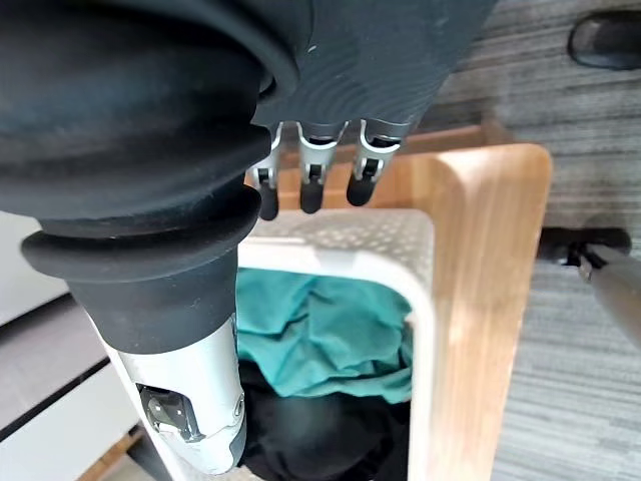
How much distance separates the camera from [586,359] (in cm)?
67.3

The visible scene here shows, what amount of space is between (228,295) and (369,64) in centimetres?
6.5

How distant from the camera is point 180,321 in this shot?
0.066 meters

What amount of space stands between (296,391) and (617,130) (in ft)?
2.145

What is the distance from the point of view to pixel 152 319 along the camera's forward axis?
0.207 feet

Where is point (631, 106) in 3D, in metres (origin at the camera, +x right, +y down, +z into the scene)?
(0.518, -0.236, 0.471)

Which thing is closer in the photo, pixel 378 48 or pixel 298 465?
pixel 378 48

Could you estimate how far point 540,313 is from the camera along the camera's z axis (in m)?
0.673

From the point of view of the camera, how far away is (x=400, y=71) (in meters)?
0.075

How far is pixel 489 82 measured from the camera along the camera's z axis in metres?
0.534

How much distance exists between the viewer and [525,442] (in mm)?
830

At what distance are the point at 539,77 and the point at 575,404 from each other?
0.749 m

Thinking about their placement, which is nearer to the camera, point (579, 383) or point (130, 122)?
point (130, 122)

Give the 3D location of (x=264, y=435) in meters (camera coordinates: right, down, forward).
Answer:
(-0.048, 0.191, 0.316)

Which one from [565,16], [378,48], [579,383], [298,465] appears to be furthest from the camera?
[579,383]

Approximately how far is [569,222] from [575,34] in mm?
315

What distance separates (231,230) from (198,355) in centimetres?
3.3

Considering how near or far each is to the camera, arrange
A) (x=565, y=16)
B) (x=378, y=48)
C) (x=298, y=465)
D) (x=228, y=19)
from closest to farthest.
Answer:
(x=228, y=19), (x=378, y=48), (x=298, y=465), (x=565, y=16)

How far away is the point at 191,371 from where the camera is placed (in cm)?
7.5

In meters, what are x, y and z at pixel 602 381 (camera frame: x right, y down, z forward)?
(0.667, 0.294, 0.677)

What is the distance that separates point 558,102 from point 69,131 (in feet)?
2.279

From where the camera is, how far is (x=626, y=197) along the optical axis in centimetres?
51.7
